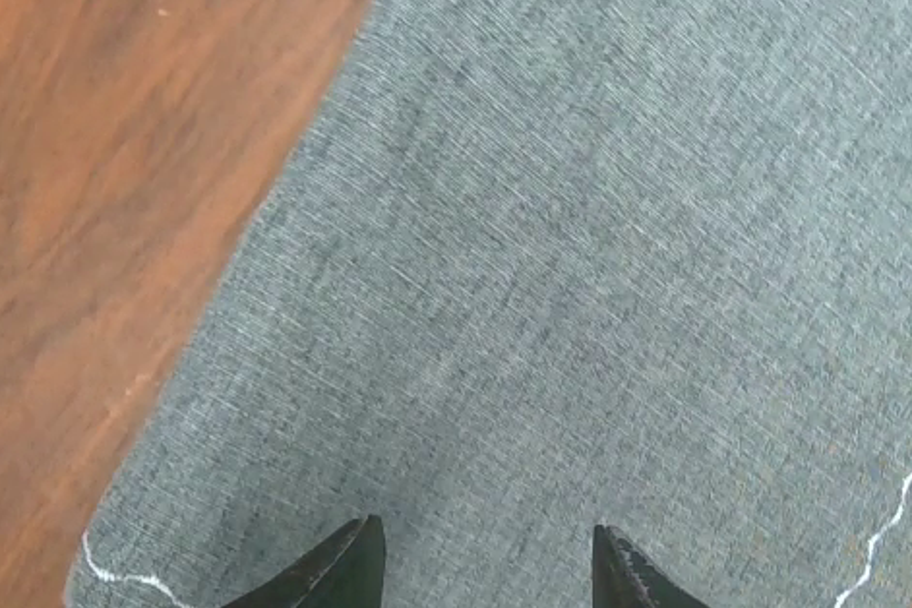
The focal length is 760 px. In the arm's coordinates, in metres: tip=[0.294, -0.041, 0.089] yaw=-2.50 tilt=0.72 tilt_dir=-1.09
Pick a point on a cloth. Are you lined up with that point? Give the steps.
Cloth: pixel (670, 237)
Spot straight below the gripper: (459, 464)
Offset right in the picture ≈ 0.063 m
Offset up in the picture ≈ 0.068 m
Picture right, in the arm's axes = (cos(yaw), sin(yaw)) = (cos(-2.50), sin(-2.50)) = (-0.801, -0.598)
Picture up, in the arm's axes = (-sin(yaw), cos(yaw)) = (0.598, -0.801)
Move = offset right × picture right + offset up × picture up = 0.063 × (-0.801, -0.598) + 0.068 × (0.598, -0.801) = (-0.010, -0.092) m
New position = tip + move = (0.294, -0.041) + (-0.010, -0.092) = (0.284, -0.133) m
Length of the move = √((-0.010)² + (-0.092)²) = 0.093 m
Lined up (within 0.02 m)? 0.093 ≥ 0.02, so no
